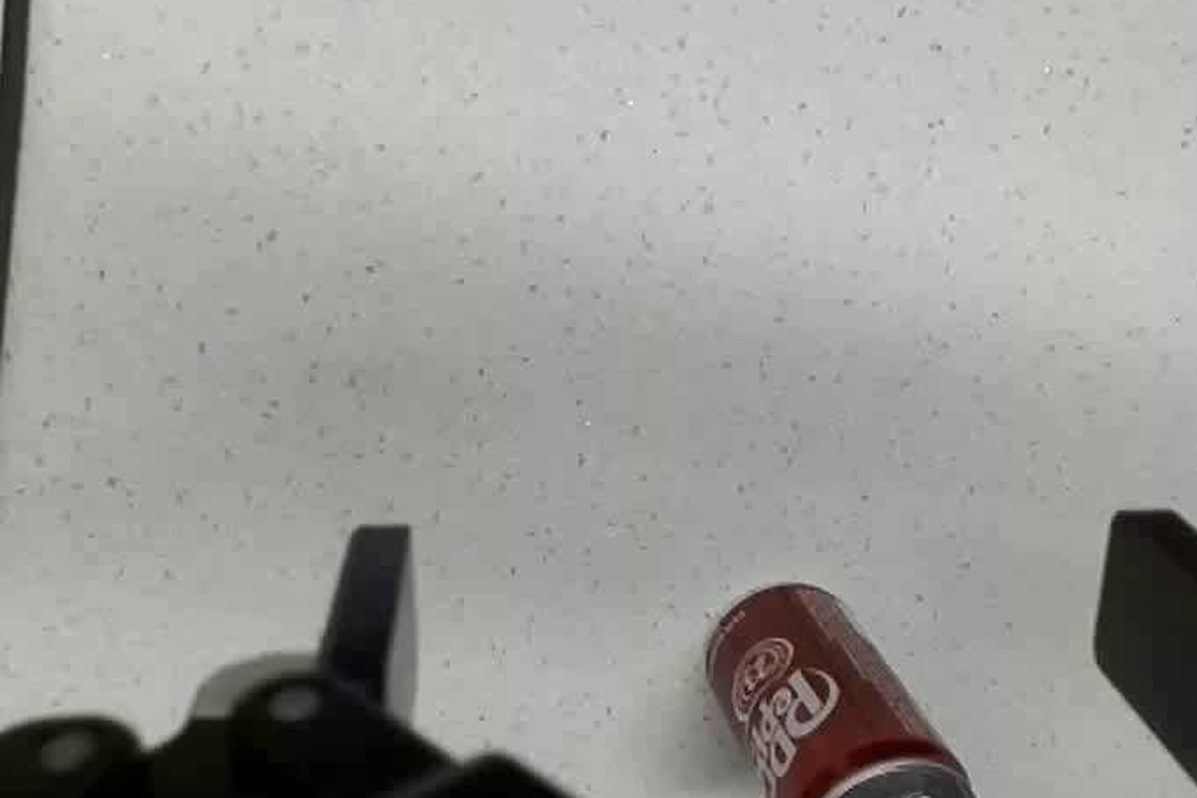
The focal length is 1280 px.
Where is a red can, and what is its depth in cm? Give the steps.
Pixel: (862, 770)
Endpoints: (757, 768), (908, 693)
Size in pixels = sqrt((908 - 757)**2 + (768 - 693)**2) = 169 px
Actual size ~ 5.2 cm
Distance = focal length * actual size / size in pixels = 1280 * 5.2 / 169 = 39.4 cm
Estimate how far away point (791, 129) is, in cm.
39.8
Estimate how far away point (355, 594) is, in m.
0.139
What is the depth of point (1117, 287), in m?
0.434
